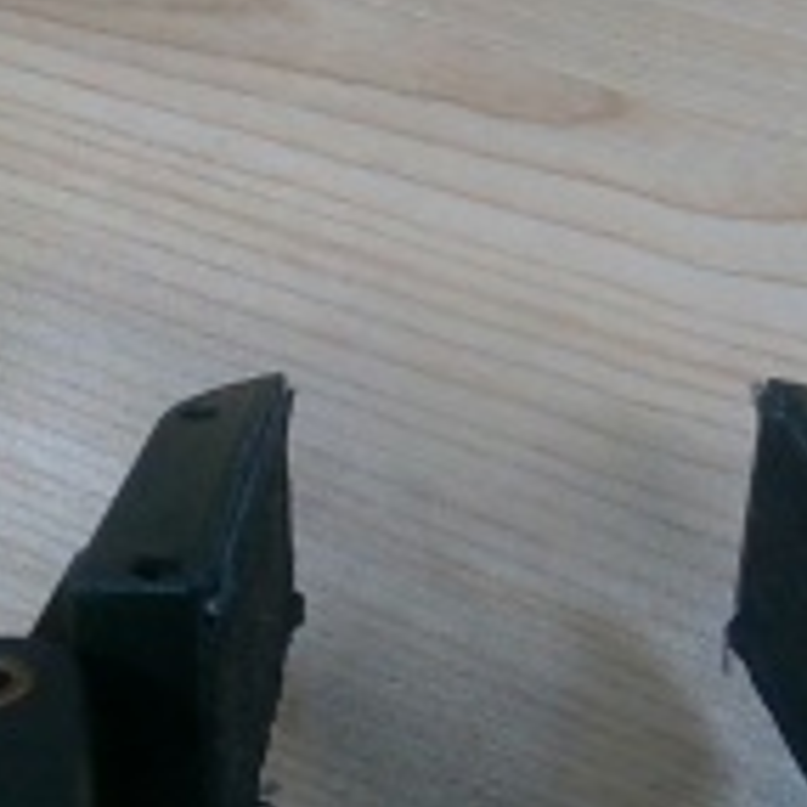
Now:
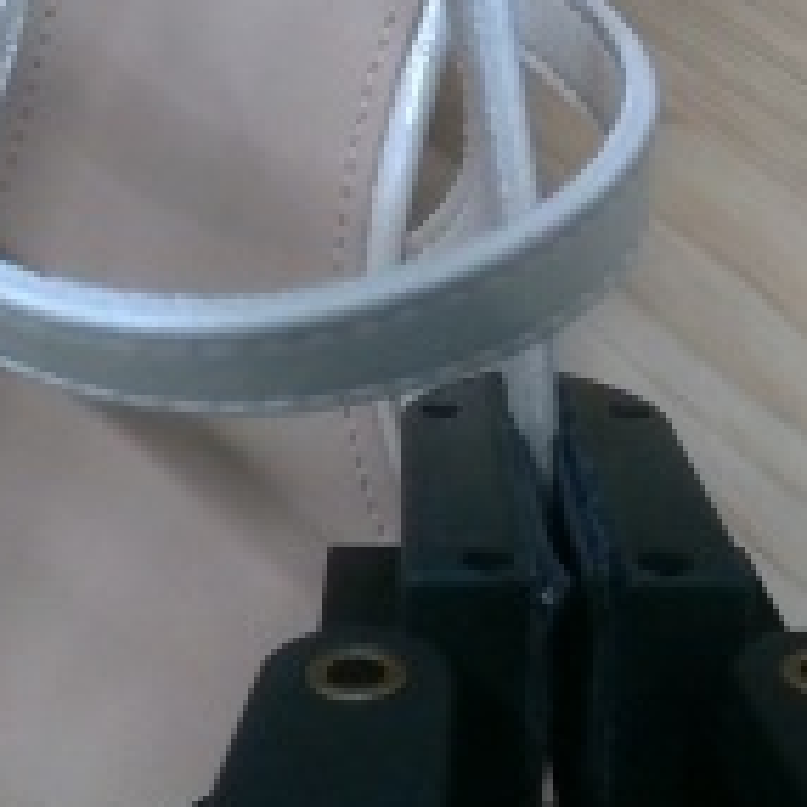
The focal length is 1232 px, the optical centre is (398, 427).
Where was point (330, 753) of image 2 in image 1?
on the gripper
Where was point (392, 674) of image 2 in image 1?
on the gripper
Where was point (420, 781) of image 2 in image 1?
on the gripper
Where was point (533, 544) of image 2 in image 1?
on the gripper
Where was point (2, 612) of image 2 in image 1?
out of view
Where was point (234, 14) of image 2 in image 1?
out of view
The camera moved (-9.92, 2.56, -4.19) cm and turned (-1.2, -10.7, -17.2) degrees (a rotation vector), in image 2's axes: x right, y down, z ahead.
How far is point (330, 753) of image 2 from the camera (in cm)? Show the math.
Match in image 1: it moves with the camera, so can't triangulate
Estimated depth ≈ 6.5 cm
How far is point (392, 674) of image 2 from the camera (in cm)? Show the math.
Match in image 1: it moves with the camera, so can't triangulate
Estimated depth ≈ 7.3 cm
